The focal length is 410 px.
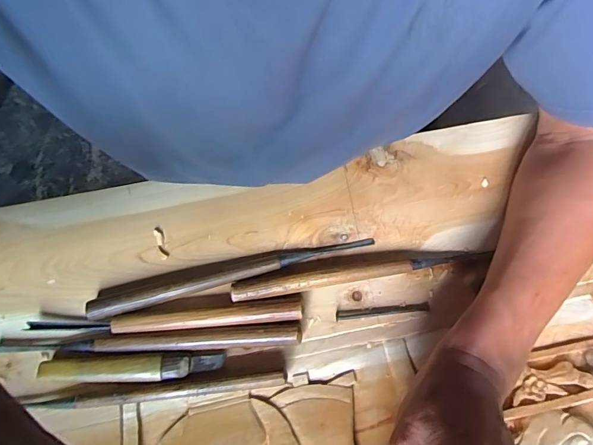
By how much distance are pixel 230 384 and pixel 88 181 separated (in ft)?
2.720

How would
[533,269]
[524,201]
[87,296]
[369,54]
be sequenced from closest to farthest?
[369,54], [533,269], [524,201], [87,296]

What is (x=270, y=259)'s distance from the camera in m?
0.365

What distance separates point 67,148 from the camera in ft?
3.410

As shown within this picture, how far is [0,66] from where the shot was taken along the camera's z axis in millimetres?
237

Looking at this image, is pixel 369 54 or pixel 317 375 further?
pixel 317 375

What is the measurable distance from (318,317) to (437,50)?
22.9cm

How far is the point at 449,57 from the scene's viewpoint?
260mm

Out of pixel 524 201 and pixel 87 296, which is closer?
pixel 524 201

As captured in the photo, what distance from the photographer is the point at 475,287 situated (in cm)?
35.9

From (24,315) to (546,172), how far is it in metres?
0.452

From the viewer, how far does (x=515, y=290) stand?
292 mm

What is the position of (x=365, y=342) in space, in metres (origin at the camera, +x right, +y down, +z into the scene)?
(0.059, 0.102, 0.351)

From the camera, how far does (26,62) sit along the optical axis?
0.796 feet

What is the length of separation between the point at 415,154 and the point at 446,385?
0.702ft

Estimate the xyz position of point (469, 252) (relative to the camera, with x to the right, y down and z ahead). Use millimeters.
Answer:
(160, 28, 374)

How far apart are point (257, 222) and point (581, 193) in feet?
0.866

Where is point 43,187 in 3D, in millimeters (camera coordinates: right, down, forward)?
(-597, -82, 1018)

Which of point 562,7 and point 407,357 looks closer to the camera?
point 562,7

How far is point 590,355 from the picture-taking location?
33.0cm

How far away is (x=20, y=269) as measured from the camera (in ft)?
1.227

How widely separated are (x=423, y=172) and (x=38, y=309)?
14.31 inches

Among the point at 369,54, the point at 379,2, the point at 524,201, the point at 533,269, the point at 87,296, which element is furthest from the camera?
the point at 87,296
